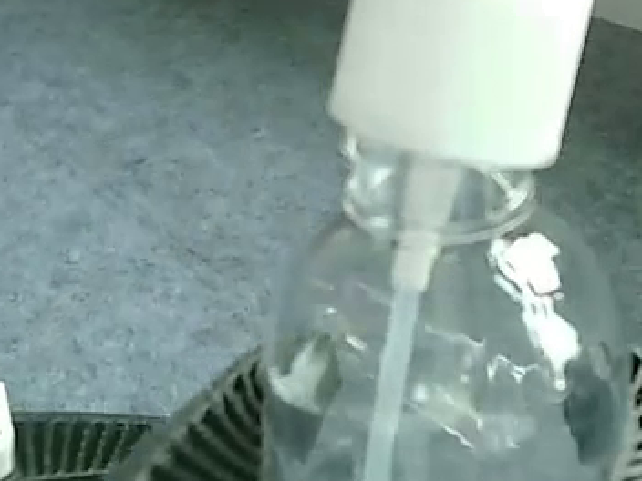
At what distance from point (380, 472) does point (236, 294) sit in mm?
261

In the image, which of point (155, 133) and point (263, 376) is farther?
point (155, 133)

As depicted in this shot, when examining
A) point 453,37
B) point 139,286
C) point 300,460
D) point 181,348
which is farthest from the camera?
point 139,286

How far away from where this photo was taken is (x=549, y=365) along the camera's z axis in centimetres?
9.2

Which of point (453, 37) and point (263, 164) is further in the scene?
point (263, 164)

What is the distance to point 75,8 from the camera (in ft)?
1.922

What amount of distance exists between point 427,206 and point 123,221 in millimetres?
332

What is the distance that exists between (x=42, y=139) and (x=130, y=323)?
159 mm

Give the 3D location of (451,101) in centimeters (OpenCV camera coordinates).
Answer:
(1.3, -1.4, 8.0)

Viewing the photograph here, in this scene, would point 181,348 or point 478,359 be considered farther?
point 181,348

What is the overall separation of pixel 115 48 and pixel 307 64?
0.420 feet

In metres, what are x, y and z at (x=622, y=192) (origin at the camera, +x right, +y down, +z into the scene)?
(0.139, -0.022, 0.366)

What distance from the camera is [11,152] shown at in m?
0.459

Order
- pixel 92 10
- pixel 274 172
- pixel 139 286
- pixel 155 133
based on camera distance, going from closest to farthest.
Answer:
pixel 139 286
pixel 274 172
pixel 155 133
pixel 92 10

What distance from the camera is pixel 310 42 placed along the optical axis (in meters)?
0.511

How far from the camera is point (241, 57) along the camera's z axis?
0.509m

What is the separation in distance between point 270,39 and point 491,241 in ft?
1.488

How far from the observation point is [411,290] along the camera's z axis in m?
0.090

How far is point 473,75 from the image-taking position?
0.259 feet

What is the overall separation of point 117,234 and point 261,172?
0.073 meters

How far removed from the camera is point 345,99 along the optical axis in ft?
0.282

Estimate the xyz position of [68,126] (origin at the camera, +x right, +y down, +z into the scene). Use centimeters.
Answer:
(-13.6, -6.3, 47.1)

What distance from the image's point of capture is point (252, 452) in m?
0.104
